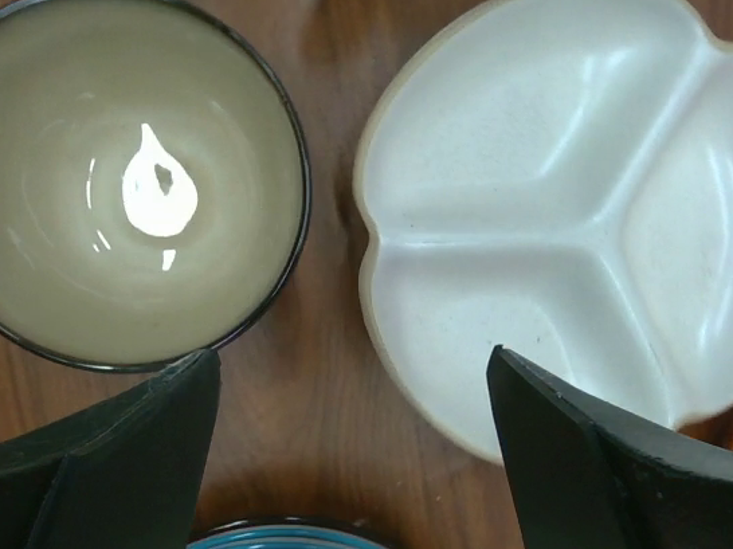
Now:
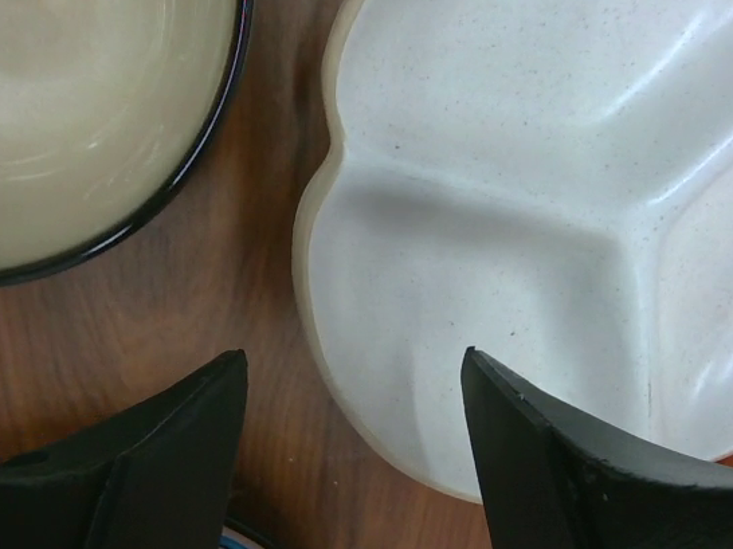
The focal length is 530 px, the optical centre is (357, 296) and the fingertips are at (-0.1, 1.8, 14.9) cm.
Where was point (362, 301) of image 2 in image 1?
[418, 335]
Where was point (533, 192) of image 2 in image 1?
[511, 230]
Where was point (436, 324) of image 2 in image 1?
[478, 344]
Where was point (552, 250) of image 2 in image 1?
[541, 267]
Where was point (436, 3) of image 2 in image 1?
[413, 134]
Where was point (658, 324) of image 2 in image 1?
[647, 304]
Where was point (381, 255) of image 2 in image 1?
[423, 302]
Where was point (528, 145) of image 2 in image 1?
[500, 202]
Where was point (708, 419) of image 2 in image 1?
[722, 369]
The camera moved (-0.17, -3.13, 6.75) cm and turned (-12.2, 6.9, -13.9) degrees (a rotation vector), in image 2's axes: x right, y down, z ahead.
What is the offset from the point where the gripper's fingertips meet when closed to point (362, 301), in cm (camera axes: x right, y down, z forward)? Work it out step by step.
In image 1: (418, 335)
Lens distortion: small
Corrected for the turn = (418, 335) rotated by (12.2, -6.9, 13.9) degrees = (357, 229)
Disparity in y = 229 - 301 = -72 px
Pixels from centre = 229 - 296 = -67 px
Depth = (focal length × move down - pixels from centre × move ahead) / disparity = (530 × (-3.13) - (-67) × 6.75) / (-72) = (-1658.9 - (-452.25)) / (-72) = -1206.65 / (-72) = 16.8 cm
Right of the camera = (x - centre x) × depth / focal length = (362 - 357) × 16.8 / 530 = 0.2 cm
Down from the camera = (y - centre y) × depth / focal length = (301 - 296) × 16.8 / 530 = 0.2 cm
From the fingertips = (right, down, depth) - fingertips = (0.2, 0.2, 16.8) - (-0.1, 1.8, 14.9) = (0.3, -1.6, 1.9) cm
Would closing now pinch that exact spot? no
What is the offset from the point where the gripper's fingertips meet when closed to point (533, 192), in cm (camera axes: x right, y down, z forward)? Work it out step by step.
In image 1: (511, 230)
Lens distortion: small
Corrected for the turn = (511, 230) rotated by (12.2, -6.9, 13.9) degrees = (474, 148)
Disparity in x = 474 - 533 = -59 px
Pixels from centre = 474 - 357 = 117 px
Depth = (focal length × move right - pixels from centre × move ahead) / disparity = (530 × (-0.17) - 117 × 6.75) / (-59) = (-90.1 - 789.75) / (-59) = -879.85 / (-59) = 14.9 cm
Right of the camera = (x - centre x) × depth / focal length = (533 - 357) × 14.9 / 530 = 4.9 cm
Down from the camera = (y - centre y) × depth / focal length = (192 - 296) × 14.9 / 530 = -2.9 cm
From the fingertips = (right, down, depth) - fingertips = (4.9, -2.9, 14.9) - (-0.1, 1.8, 14.9) = (5.0, -4.7, 0.0) cm
Would closing now pinch that exact spot? no
